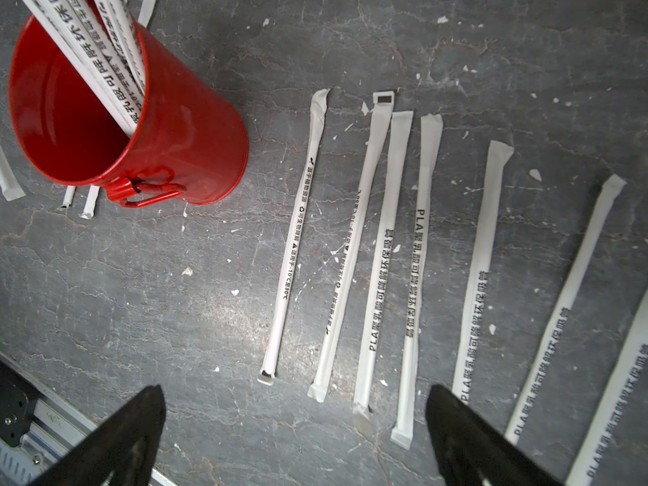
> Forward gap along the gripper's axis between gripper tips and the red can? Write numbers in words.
Eleven centimetres
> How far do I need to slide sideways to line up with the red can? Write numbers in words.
Seven centimetres to the left
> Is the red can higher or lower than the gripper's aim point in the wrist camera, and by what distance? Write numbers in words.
Six centimetres up
